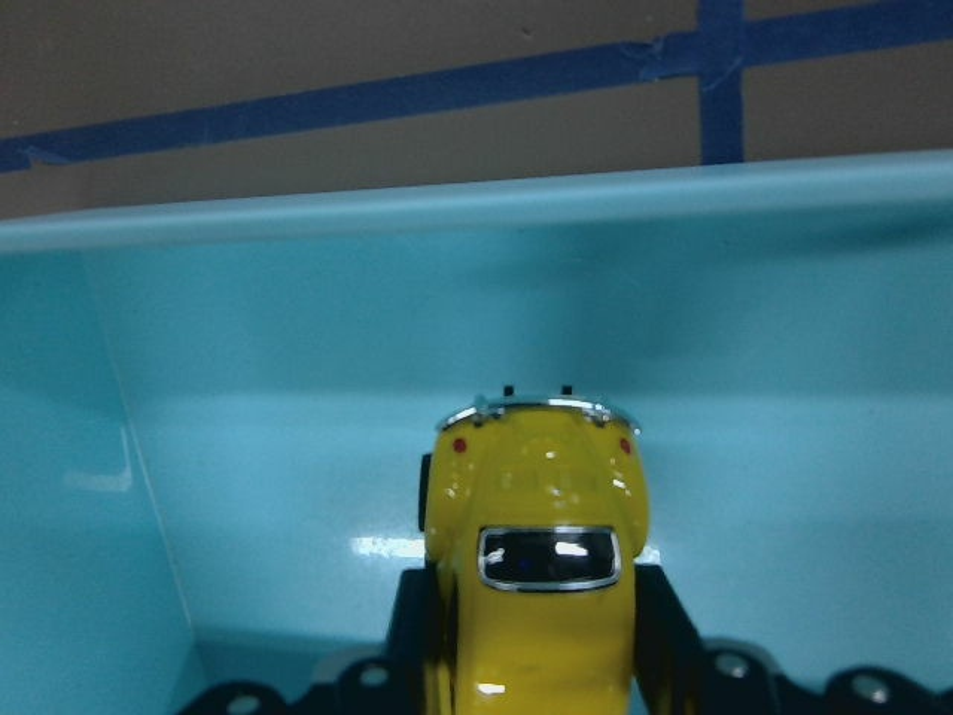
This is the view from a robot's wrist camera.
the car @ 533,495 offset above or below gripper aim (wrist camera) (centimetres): up 3.3
